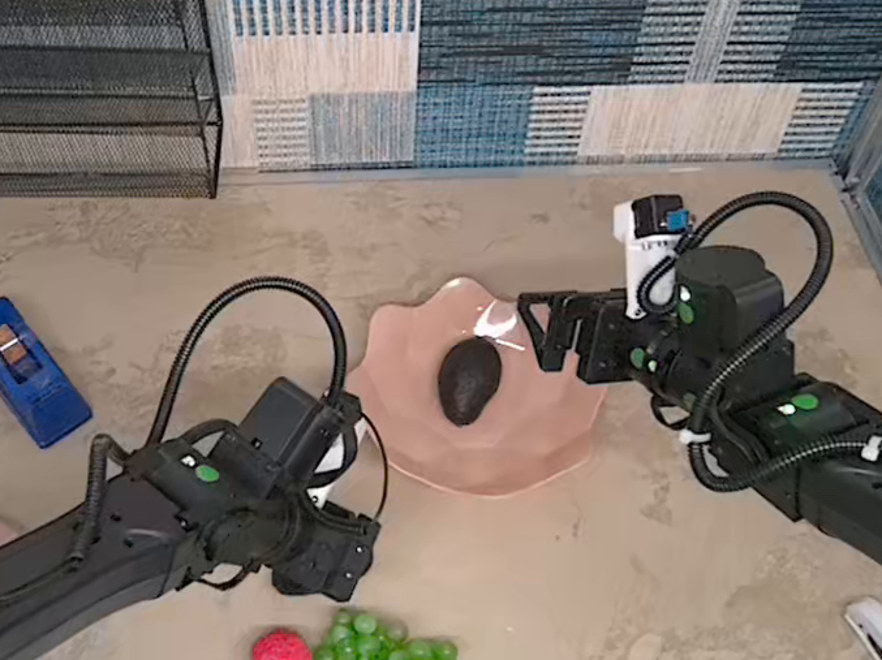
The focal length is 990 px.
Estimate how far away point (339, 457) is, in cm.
69.4
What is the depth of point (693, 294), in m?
0.651
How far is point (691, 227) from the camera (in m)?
0.725
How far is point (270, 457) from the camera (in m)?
0.657
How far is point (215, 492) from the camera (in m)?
0.606
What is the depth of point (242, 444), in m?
0.668
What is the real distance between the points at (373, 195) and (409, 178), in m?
0.078
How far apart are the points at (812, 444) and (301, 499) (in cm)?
35.0
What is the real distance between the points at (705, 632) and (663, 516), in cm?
11.5
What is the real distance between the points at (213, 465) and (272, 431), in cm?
5.3
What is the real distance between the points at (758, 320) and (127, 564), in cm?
41.7
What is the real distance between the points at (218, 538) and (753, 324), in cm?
36.4
